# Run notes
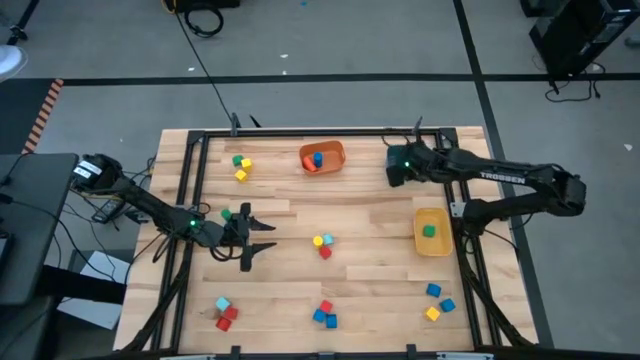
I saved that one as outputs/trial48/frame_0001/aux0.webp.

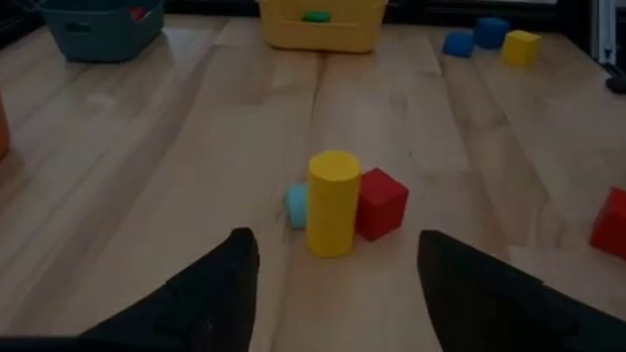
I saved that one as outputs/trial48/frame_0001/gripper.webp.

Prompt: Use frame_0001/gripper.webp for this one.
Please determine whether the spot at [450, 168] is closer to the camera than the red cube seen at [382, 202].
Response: no

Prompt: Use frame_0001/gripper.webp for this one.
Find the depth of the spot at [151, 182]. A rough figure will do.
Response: 32 cm

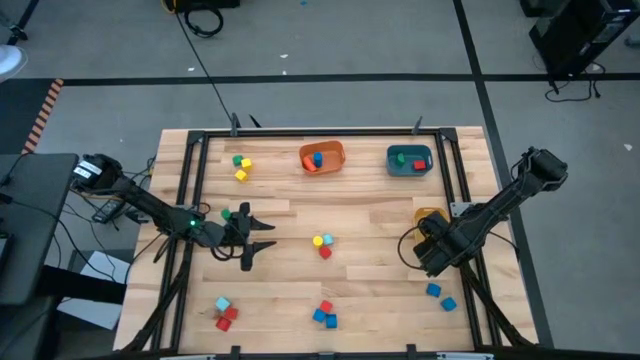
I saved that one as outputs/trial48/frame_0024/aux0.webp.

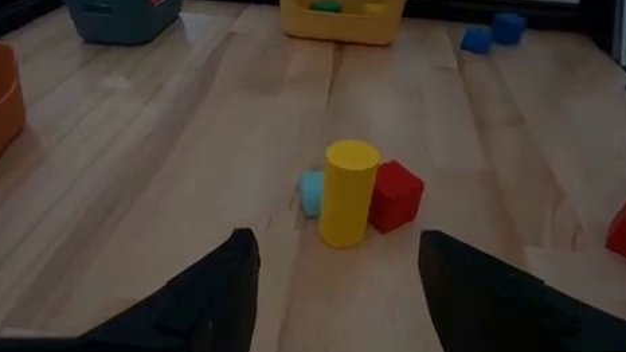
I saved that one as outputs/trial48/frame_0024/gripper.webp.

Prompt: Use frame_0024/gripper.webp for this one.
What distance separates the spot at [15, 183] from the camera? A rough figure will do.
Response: 29 cm

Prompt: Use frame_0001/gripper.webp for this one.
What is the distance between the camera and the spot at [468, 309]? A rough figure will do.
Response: 8 cm

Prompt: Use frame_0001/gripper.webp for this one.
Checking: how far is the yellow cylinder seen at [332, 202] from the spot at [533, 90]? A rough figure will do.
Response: 33 cm

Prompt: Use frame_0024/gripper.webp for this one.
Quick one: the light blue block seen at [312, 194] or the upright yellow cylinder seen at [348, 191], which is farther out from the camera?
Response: the light blue block

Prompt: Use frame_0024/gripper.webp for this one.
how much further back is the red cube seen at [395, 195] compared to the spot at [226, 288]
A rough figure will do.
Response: 18 cm

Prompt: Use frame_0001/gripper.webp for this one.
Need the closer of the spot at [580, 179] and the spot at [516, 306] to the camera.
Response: the spot at [516, 306]

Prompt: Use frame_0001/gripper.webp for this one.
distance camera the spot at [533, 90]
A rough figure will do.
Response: 46 cm

